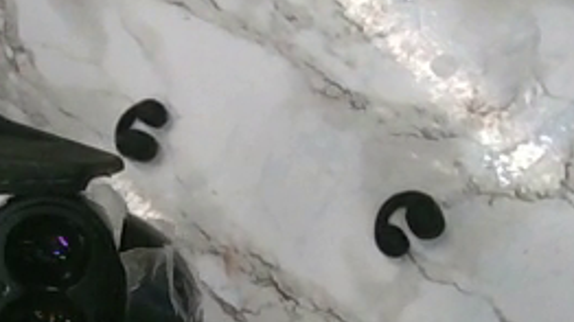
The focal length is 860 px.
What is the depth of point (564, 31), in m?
0.312
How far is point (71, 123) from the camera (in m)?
0.382
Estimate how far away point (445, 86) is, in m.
0.325
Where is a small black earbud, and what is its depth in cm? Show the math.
Location: (421, 209)
Edges: (375, 237), (437, 204)
Size in the image = sqrt((437 - 375)^2 + (237 - 204)^2) = 70 px
Actual size: about 2.6 cm
Depth = focal length * actual size / size in the image = 860 * 2.6 / 70 = 31.9 cm
